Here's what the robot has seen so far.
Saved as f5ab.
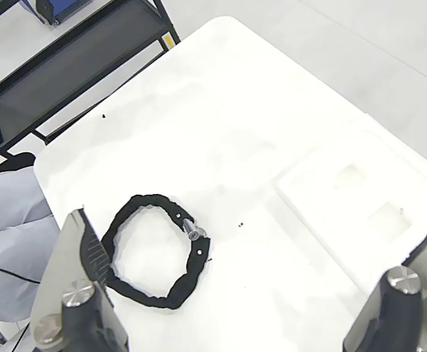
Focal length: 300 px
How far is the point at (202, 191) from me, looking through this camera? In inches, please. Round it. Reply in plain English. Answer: The range from the camera to the point at (202, 191) is 23 inches.
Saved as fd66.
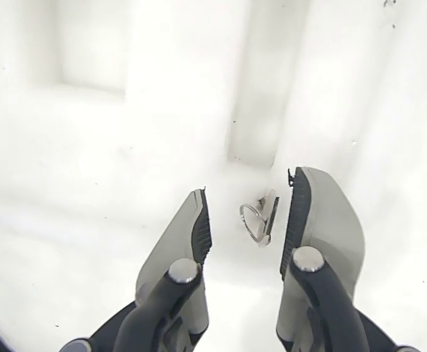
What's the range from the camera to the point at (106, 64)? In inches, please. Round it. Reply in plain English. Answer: Relative to the camera, the point at (106, 64) sits at a depth of 6 inches.
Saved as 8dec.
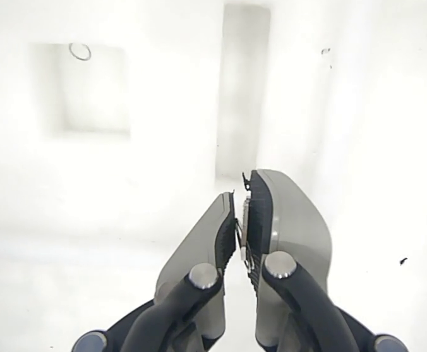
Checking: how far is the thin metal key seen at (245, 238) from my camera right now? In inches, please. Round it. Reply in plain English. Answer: In this image, the depth of the thin metal key seen at (245, 238) is roughly 5 inches.
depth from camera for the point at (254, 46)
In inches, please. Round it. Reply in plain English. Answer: The picture puts the point at (254, 46) at a depth of 6 inches.
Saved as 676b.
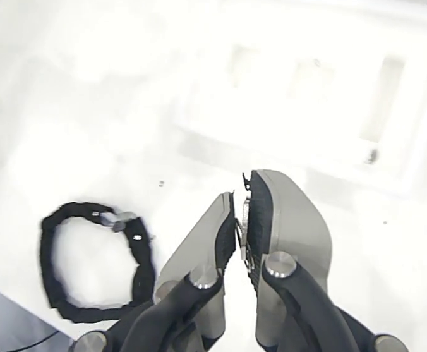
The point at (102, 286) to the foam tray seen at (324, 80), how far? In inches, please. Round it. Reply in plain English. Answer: Straight-line distance, the point at (102, 286) to the foam tray seen at (324, 80): 17 inches.
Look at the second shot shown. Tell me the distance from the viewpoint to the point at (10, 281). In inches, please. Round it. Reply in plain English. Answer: The camera sees the point at (10, 281) at a depth of 10 inches.
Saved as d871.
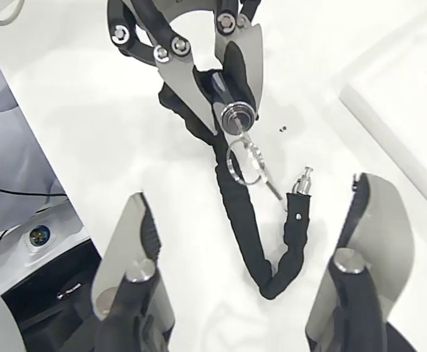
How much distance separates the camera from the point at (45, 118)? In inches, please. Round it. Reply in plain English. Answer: The camera sees the point at (45, 118) at a depth of 19 inches.
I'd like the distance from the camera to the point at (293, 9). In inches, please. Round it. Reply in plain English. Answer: The point at (293, 9) lies at roughly 17 inches from the camera.
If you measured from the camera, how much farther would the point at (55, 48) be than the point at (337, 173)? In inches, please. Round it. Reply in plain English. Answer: The difference in camera distance, the point at (55, 48) minus the point at (337, 173), is 6 inches.
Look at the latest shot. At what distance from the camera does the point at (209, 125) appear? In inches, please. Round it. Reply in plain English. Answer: Looking through the camera, the point at (209, 125) is about 7 inches away.
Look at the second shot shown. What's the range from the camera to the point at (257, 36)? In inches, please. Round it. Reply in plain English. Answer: From where the picture was taken, the point at (257, 36) is about 5 inches away.
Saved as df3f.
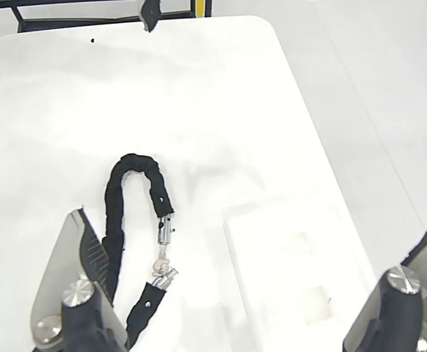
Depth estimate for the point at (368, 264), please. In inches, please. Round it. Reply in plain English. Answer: As far as I can tell, the point at (368, 264) is 17 inches from the camera.
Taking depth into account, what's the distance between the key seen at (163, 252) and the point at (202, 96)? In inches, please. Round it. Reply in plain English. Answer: A straight line from the key seen at (163, 252) to the point at (202, 96) would be 12 inches long.
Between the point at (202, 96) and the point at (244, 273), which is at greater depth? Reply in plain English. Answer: When the point at (202, 96) and the point at (244, 273) are compared by camera distance, the farther is the point at (202, 96).
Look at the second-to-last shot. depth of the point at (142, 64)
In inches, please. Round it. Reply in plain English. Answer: The depth of the point at (142, 64) is 18 inches.
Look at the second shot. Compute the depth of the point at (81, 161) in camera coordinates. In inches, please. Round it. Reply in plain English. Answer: The estimated depth of the point at (81, 161) from the camera is 7 inches.
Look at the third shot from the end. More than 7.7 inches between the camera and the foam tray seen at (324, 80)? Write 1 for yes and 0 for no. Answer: 1
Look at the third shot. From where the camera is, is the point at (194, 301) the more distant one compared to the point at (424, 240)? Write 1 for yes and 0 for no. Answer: 0
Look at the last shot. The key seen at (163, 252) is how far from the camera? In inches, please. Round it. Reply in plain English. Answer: The distance from the camera to the key seen at (163, 252) comes out to 19 inches.
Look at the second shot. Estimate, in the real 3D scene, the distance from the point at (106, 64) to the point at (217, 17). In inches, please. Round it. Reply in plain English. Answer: The segment joining the point at (106, 64) and the point at (217, 17) has a length of 2 inches.
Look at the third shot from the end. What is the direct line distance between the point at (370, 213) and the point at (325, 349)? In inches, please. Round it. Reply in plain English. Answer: The 3D distance between the point at (370, 213) and the point at (325, 349) comes to 13 inches.
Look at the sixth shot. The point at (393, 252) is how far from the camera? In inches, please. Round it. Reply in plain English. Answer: The point at (393, 252) sits 42 inches from the camera.
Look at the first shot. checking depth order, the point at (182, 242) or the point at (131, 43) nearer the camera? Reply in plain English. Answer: Of the point at (182, 242) and the point at (131, 43), nearest the camera position is the point at (182, 242).
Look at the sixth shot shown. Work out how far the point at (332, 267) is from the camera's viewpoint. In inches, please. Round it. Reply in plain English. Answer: Seen from the camera, the point at (332, 267) lies at a depth of 17 inches.
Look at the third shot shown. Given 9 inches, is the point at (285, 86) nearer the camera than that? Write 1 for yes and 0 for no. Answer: 1
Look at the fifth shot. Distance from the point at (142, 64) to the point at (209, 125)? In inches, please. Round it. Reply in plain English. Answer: From the point at (209, 125) to the point at (142, 64) it is 13 inches.
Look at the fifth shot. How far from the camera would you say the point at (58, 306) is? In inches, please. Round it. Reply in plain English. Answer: The picture puts the point at (58, 306) at a depth of 30 inches.
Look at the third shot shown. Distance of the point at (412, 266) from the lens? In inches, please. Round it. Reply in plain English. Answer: Looking through the camera, the point at (412, 266) is about 9 inches away.
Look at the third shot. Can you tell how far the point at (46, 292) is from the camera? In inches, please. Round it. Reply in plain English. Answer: The point at (46, 292) has a depth from the camera of 10 inches.
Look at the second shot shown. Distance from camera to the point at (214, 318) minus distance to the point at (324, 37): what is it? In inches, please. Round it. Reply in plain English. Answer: The camera's distance to the point at (214, 318) is greater than its distance to the point at (324, 37) by 4 inches.
